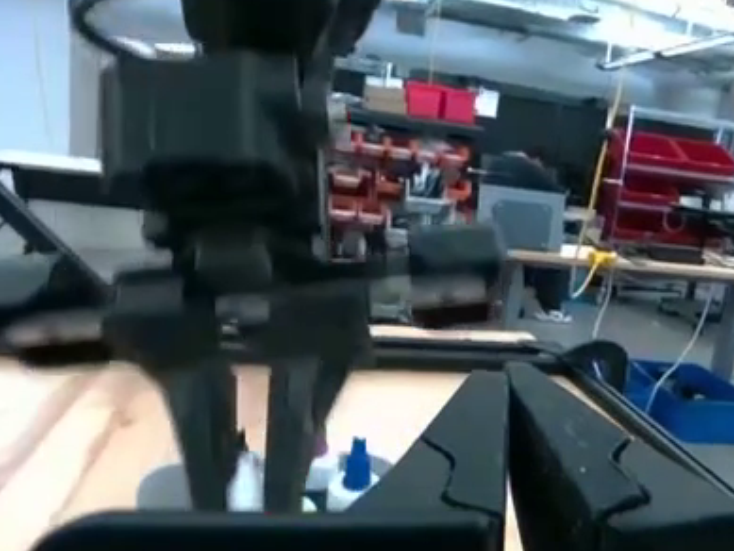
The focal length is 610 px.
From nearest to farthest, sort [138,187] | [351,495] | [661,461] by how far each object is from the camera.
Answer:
[661,461]
[138,187]
[351,495]

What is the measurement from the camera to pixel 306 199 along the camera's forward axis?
7.97 inches

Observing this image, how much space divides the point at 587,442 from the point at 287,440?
5.46 inches

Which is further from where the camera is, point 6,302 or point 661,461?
point 6,302

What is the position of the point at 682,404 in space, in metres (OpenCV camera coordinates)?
(1.306, 0.537, 2.379)

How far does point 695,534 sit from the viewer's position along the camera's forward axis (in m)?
0.04

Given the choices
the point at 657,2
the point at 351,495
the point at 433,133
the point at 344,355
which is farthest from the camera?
the point at 657,2

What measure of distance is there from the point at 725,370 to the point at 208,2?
325.0 cm

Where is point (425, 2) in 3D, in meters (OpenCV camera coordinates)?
(0.452, -2.064, 4.600)

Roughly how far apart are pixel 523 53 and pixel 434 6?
0.77 meters

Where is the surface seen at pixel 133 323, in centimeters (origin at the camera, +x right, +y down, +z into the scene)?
(-7.3, 1.5, 20.4)

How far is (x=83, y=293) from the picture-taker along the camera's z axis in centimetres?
22.1

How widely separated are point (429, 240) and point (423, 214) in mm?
2094

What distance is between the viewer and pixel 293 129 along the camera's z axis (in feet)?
0.60

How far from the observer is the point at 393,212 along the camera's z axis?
7.474ft

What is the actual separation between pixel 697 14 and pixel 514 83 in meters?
1.46

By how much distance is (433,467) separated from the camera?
0.07 metres

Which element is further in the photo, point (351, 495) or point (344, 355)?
point (351, 495)

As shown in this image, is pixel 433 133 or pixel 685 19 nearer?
pixel 433 133

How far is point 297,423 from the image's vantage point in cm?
19.5

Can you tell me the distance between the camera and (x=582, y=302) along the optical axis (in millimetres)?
3484

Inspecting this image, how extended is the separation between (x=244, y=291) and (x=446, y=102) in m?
2.19

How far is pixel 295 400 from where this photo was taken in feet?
0.65
